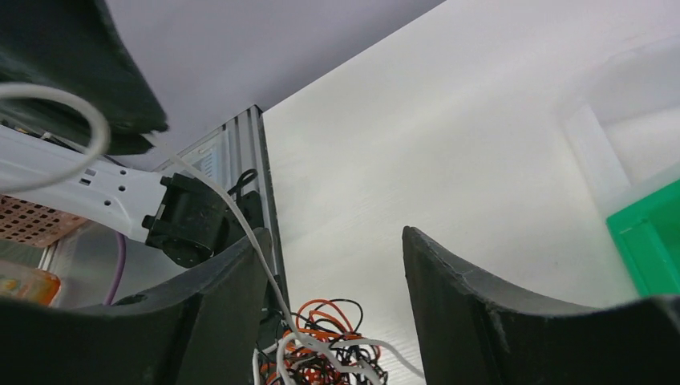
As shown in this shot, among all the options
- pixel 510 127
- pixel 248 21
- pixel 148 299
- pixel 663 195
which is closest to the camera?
pixel 148 299

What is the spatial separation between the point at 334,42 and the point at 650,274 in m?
0.54

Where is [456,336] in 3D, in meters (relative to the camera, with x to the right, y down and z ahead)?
(0.027, 0.033, 0.079)

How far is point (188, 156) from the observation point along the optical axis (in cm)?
68.1

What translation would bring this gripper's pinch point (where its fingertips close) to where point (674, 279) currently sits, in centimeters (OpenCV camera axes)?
(21.9, 3.9, 7.3)

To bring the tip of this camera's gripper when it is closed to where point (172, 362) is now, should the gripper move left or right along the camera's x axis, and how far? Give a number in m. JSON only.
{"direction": "left", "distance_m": 0.028}

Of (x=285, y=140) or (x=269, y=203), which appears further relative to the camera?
(x=285, y=140)

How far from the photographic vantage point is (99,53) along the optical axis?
0.08 metres

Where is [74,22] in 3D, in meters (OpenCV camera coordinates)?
(-0.065, -0.042, 0.084)

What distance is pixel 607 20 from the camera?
0.39 meters

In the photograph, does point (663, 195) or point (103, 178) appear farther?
point (103, 178)

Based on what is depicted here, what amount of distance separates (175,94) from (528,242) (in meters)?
0.59

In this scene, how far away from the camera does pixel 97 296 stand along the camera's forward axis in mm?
591

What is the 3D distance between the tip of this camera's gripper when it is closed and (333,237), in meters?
0.28

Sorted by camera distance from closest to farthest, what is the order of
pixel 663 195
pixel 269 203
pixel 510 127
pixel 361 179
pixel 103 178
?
pixel 663 195 < pixel 103 178 < pixel 510 127 < pixel 361 179 < pixel 269 203

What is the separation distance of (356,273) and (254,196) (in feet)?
0.68

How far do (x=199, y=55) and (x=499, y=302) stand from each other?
0.62 meters

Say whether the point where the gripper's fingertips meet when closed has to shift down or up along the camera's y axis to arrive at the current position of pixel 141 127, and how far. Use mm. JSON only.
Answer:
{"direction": "up", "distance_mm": 33}

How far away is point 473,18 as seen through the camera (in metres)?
0.49

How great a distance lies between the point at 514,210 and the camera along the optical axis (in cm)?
33.7

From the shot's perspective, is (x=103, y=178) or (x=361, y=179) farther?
(x=361, y=179)

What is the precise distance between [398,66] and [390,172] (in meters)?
0.19

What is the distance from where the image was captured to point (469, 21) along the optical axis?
49.7 centimetres

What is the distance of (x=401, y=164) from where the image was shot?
0.43m

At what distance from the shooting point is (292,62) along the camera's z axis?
2.024 feet

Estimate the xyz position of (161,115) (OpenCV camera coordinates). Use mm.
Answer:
(-45, -20, 88)

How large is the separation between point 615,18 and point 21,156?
617 millimetres
